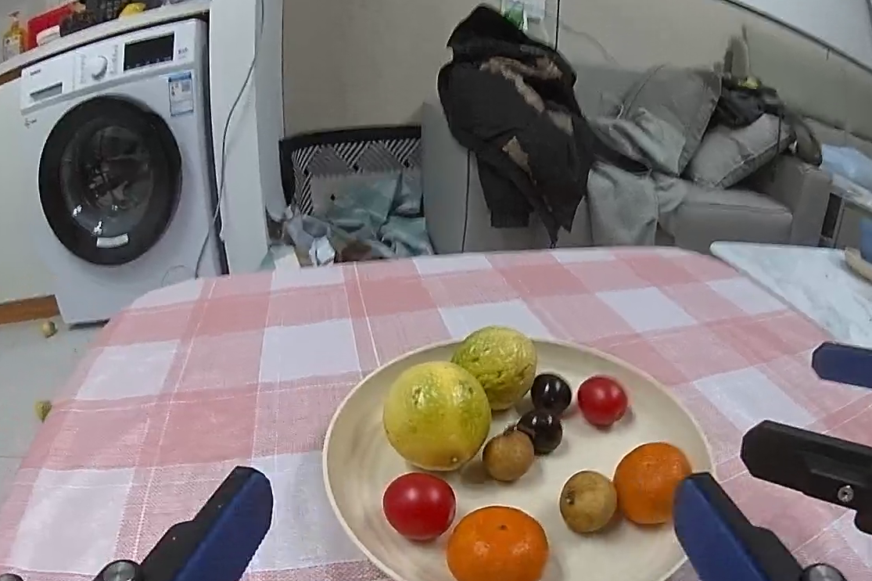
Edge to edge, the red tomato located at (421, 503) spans 30 millimetres.
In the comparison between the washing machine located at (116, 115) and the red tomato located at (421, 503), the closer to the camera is the red tomato.
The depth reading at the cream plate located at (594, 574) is 187 millimetres.
